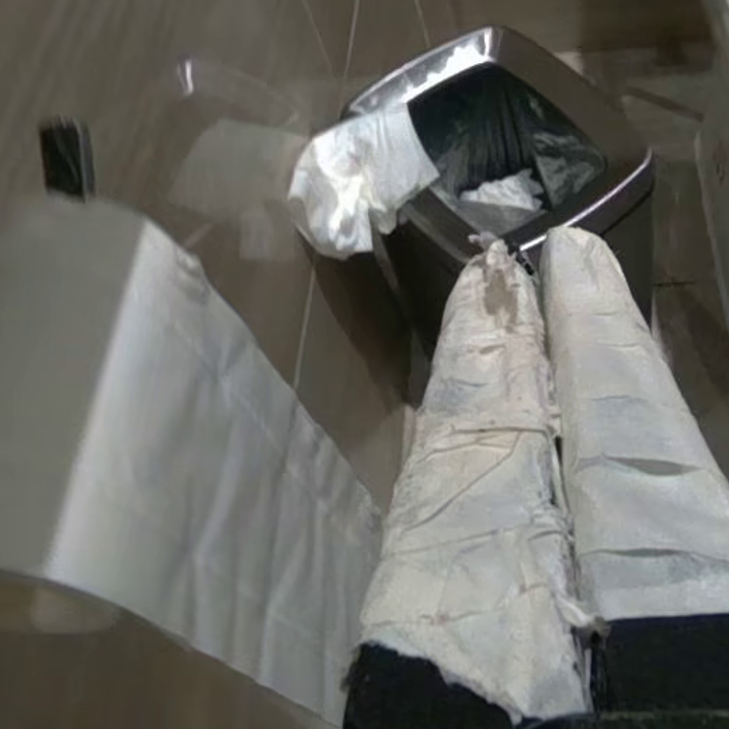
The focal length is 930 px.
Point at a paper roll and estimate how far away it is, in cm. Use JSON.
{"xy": [118, 475], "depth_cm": 23.8}
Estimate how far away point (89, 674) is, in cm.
38.4
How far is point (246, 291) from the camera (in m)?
0.58
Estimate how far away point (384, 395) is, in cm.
87.2
